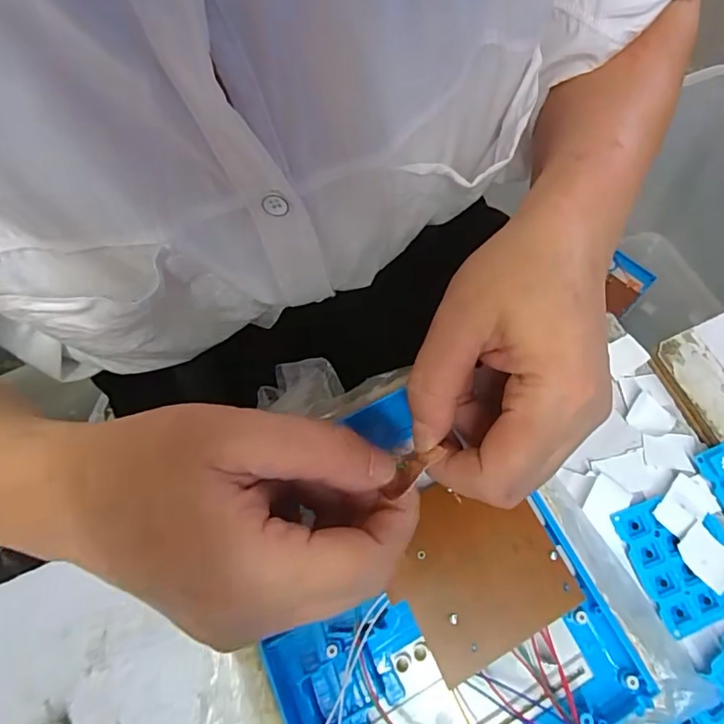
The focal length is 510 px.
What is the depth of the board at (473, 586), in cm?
22.7
